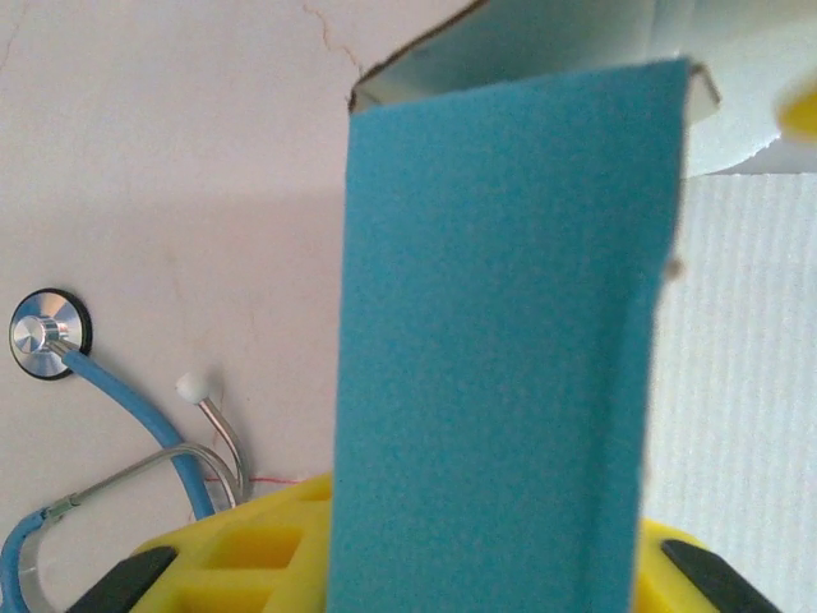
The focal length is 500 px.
- If the stethoscope were slid sideways to the farther side edge of the photo, which edge would it reach, left or right?
- right
- Which way, left or right, should you tell someone standing in front of the camera and facing it to turn so the stethoscope is straight ahead?
- right
